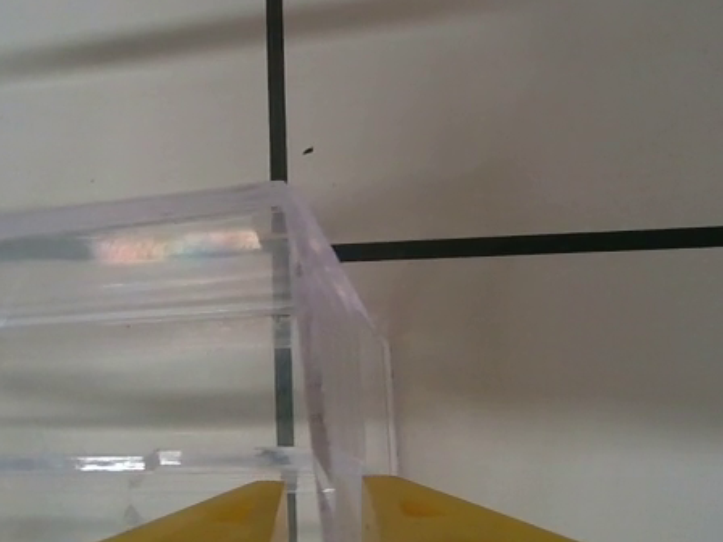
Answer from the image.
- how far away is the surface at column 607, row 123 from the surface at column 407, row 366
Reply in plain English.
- The real-world distance between the surface at column 407, row 366 and the surface at column 607, row 123 is approximately 6.3 cm.
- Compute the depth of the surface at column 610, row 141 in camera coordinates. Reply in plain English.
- The range from the camera to the surface at column 610, row 141 is 13.1 cm.
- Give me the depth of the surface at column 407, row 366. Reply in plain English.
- The depth of the surface at column 407, row 366 is 13.5 cm.
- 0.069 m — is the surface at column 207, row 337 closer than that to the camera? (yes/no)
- No
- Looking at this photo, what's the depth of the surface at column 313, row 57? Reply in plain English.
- The camera sees the surface at column 313, row 57 at a depth of 14.0 cm.
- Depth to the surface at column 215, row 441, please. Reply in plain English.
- From where the picture was taken, the surface at column 215, row 441 is about 14.1 cm away.
